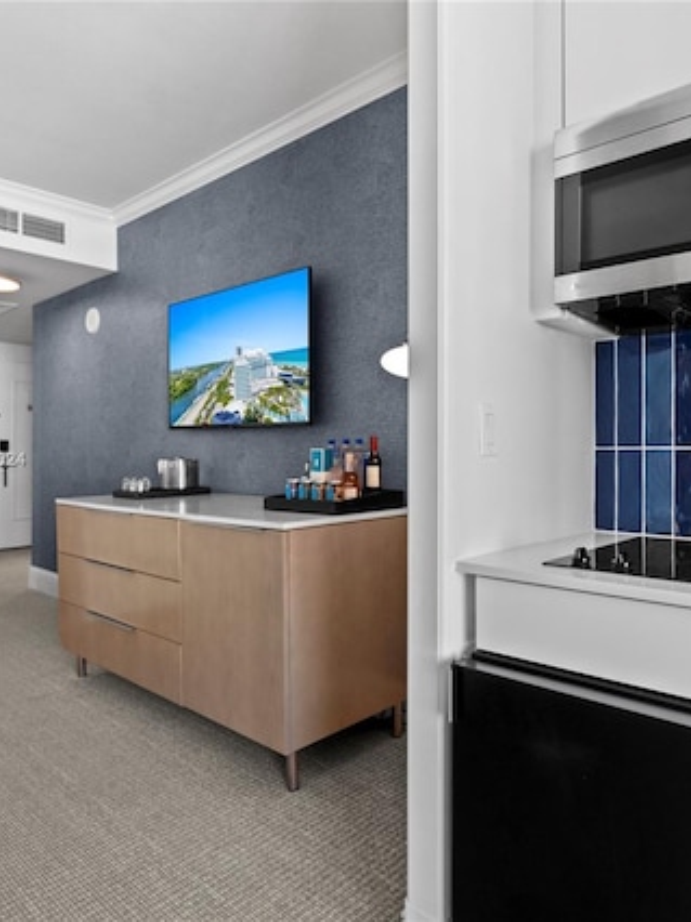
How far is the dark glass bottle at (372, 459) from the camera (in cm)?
265.2
